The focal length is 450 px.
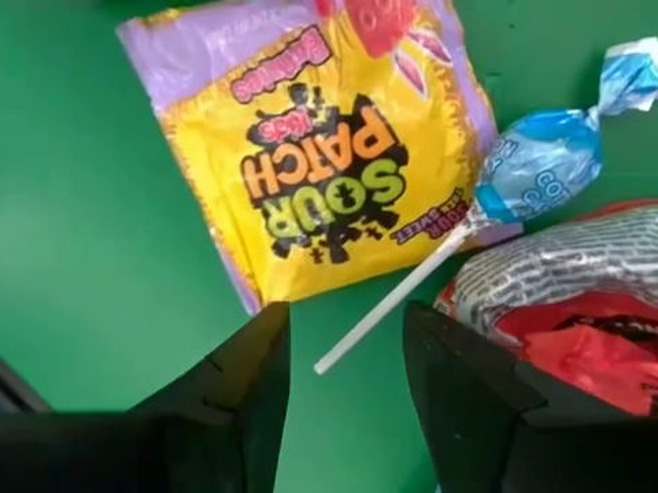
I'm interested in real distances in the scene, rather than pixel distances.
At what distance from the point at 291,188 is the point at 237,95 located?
25mm

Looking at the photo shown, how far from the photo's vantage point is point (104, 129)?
0.407 feet

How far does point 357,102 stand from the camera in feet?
0.327

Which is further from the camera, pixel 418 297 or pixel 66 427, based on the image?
pixel 418 297

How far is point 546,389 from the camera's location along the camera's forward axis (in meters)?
0.063

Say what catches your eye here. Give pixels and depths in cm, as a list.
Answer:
- blue lollipop [544,158]: 9.2 cm
- yellow Sour Patch packet [311,151]: 10.4 cm
- red-and-silver wrapped candy [613,329]: 9.0 cm

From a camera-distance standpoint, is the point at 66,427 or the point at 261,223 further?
the point at 261,223

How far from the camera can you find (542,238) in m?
0.093

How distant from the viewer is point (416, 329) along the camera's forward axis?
0.324 ft

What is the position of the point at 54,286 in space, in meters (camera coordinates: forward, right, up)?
(0.146, -0.093, -0.014)

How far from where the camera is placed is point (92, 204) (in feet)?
0.435

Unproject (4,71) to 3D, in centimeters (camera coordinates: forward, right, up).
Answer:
(12.5, -9.5, 5.1)

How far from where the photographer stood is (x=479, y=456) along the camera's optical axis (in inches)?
2.97

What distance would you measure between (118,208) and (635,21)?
136mm

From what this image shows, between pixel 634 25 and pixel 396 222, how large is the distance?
0.062 m

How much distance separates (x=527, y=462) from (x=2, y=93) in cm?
16.0

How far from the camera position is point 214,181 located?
0.112m

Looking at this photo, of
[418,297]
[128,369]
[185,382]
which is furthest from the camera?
[128,369]
